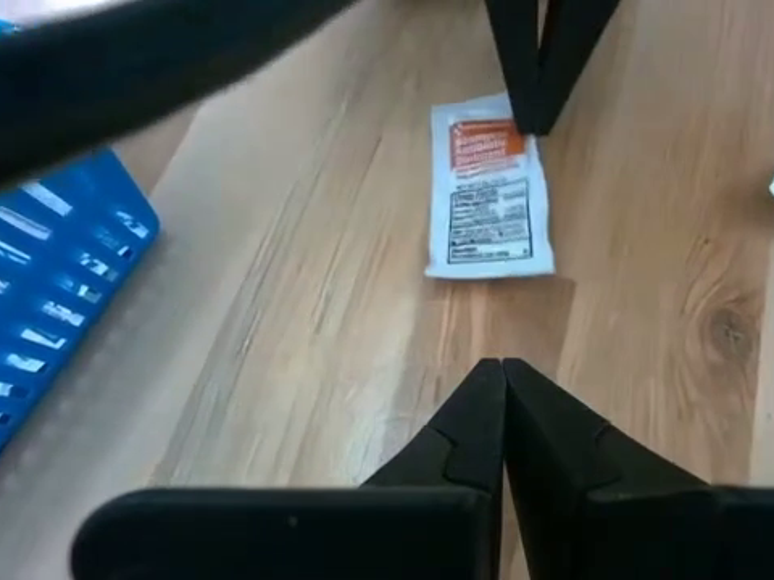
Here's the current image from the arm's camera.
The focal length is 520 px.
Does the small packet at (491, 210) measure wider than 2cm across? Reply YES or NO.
YES
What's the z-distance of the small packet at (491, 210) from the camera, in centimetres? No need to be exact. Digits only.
14
